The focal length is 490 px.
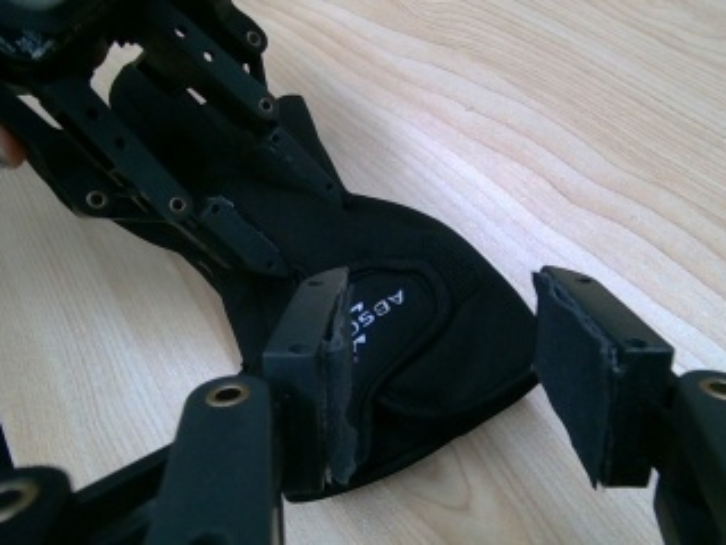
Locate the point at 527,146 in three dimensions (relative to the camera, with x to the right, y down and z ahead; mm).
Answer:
(74, -56, 215)

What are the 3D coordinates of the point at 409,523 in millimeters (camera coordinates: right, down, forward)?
(15, 77, 151)

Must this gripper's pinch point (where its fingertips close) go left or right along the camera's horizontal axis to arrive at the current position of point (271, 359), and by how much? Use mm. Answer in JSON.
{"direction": "left", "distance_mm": 31}

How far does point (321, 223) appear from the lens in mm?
190

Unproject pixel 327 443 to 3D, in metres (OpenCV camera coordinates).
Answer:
(-0.005, 0.026, 0.076)

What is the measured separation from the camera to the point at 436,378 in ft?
0.516

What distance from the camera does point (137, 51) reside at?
0.301 m

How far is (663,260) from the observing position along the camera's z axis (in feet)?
0.581

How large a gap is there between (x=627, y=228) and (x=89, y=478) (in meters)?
0.218

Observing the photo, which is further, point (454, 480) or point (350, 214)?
point (350, 214)

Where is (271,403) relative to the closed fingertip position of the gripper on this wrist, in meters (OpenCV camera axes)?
(-0.030, 0.011, -0.044)

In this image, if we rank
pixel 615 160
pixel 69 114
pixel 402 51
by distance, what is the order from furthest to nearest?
pixel 402 51 → pixel 615 160 → pixel 69 114

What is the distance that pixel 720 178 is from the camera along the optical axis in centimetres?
18.9

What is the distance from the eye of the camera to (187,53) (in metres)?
0.170

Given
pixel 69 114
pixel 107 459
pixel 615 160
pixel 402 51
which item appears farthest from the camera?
pixel 402 51

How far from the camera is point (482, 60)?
24.8 cm

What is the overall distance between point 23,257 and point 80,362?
0.226 ft

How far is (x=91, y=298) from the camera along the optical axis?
0.218 m

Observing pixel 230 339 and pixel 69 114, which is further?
pixel 230 339

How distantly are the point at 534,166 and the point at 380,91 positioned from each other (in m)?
0.089

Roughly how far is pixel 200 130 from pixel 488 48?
15.1cm

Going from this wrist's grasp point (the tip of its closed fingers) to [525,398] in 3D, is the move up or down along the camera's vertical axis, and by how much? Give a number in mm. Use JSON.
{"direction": "down", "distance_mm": 36}

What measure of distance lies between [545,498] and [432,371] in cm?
5.2

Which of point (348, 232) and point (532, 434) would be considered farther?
point (348, 232)

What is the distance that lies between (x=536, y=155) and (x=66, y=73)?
17.4 centimetres

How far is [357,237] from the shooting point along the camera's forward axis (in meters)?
0.186

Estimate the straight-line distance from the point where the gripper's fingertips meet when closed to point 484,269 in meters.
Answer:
0.069
